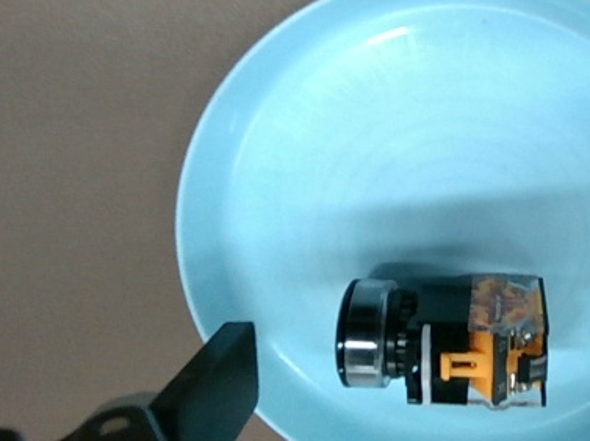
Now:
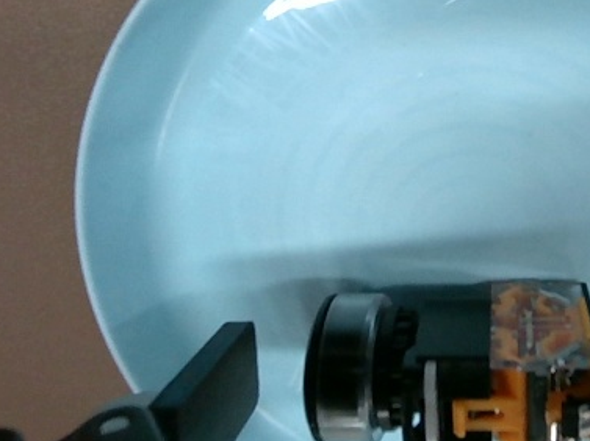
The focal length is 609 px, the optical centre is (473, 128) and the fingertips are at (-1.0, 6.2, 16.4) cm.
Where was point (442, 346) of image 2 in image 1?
[435, 315]
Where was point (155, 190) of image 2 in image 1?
[229, 199]
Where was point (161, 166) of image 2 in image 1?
[234, 183]
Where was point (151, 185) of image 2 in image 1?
[226, 195]
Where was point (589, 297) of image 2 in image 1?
[543, 287]
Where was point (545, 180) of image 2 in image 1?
[514, 199]
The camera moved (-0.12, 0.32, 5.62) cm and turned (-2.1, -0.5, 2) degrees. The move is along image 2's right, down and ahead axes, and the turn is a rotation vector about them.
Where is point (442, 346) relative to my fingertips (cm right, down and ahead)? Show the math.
Match in image 1: (435, 315)
Lens distortion: small
With the camera's turn undone = (435, 315) rotated by (2.1, 0.5, -2) degrees = (447, 292)
Parallax in y = 292 - 346 = -54 px
Pixels from centre = 292 - 128 = 164 px
Depth = (focal length * move down - pixels from centre * move ahead) / parallax = (609 * 0.32 - 164 * 5.62) / (-54) = (194.88 - 921.68) / (-54) = -726.8 / (-54) = 13.5 cm
Right of the camera = (x - centre x) * depth / focal length = (442 - 473) * 13.5 / 609 = -0.7 cm
Down from the camera = (y - centre y) * depth / focal length = (346 - 128) * 13.5 / 609 = 4.8 cm
From the fingertips = (right, down, depth) - fingertips = (-0.7, 4.8, 13.5) - (-1.0, 6.2, 16.4) = (0.3, -1.4, -2.9) cm
Between the fingers? maybe
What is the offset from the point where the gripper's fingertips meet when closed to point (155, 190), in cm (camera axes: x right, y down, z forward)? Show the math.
Match in image 1: (229, 199)
Lens distortion: small
With the camera's turn undone = (229, 199) rotated by (2.1, 0.5, -2) degrees = (238, 185)
Parallax in x = 238 - 155 = 83 px
Pixels from centre = 238 - 473 = -235 px
Depth = (focal length * move right - pixels from centre * move ahead) / parallax = (609 * (-0.12) - (-235) * 5.62) / 83 = (-73.08 - (-1320.7)) / 83 = 1247.62 / 83 = 15.0 cm
Right of the camera = (x - centre x) * depth / focal length = (155 - 473) * 15.0 / 609 = -7.8 cm
Down from the camera = (y - centre y) * depth / focal length = (190 - 128) * 15.0 / 609 = 1.5 cm
From the fingertips = (right, down, depth) - fingertips = (-7.8, 1.5, 15.0) - (-1.0, 6.2, 16.4) = (-6.8, -4.7, -1.4) cm
Between the fingers? no
